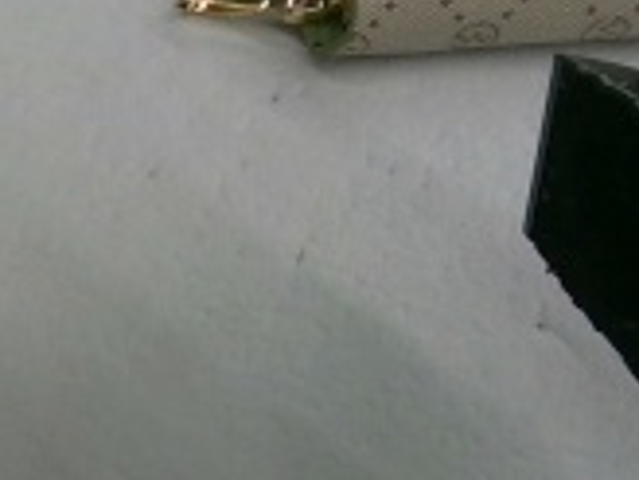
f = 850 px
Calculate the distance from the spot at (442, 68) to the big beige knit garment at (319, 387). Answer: I don't see any big beige knit garment in this image.
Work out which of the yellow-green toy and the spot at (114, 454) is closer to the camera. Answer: This image doesn't seem to have a yellow-green toy in it.
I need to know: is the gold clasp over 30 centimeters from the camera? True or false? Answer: False
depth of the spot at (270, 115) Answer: Looks like 15 centimeters.
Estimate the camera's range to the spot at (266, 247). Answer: Roughly 14 centimeters.
